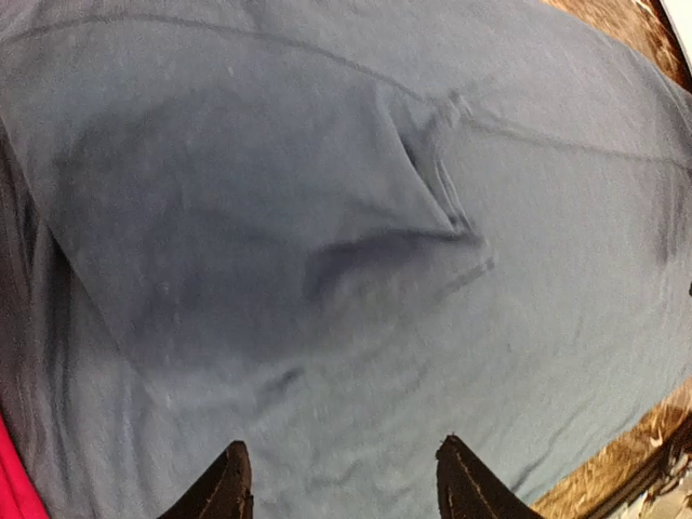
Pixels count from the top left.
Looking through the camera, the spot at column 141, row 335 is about 0.142m away.
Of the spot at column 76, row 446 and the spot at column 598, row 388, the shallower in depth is the spot at column 76, row 446.
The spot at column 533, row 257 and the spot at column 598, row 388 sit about 0.148m from each other.
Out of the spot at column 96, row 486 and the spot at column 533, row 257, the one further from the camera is the spot at column 533, row 257.
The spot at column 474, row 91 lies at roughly 0.184m from the camera.
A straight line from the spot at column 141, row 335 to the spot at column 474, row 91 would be 0.210m long.
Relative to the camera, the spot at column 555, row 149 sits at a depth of 0.205m.
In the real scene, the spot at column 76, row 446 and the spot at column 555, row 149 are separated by 0.321m, point to point.
